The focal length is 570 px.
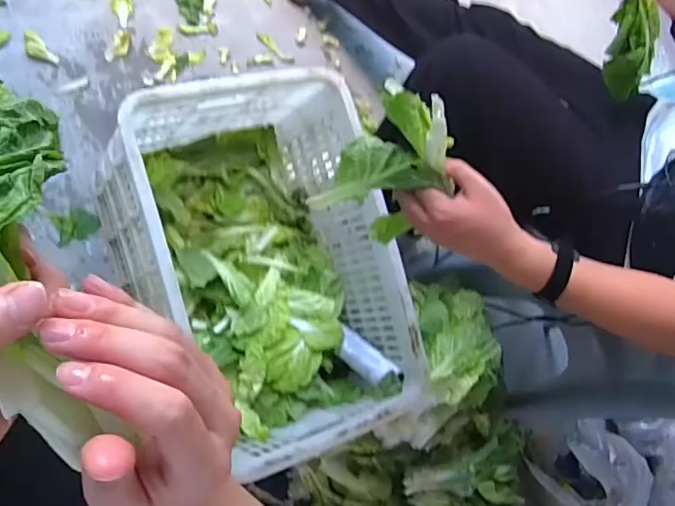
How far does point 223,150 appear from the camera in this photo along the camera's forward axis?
98.0cm

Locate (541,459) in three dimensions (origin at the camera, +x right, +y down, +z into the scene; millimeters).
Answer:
(541, 488, 1288)

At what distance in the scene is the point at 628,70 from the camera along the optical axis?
74.3 cm

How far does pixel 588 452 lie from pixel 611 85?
86.4 centimetres

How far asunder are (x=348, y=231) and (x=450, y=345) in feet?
0.807

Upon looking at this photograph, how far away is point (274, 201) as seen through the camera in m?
0.988

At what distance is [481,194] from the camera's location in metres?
0.565

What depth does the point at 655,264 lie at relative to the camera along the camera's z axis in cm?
72.6

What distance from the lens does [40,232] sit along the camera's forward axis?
2.799 ft

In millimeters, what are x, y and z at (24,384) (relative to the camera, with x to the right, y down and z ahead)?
(-132, 56, 209)

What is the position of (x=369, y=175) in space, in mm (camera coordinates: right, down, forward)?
(35, -79, 585)

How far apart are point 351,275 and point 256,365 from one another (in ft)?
0.725

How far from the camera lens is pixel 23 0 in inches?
34.40

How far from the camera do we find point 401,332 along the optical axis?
84.8 centimetres

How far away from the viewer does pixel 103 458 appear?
0.568 feet
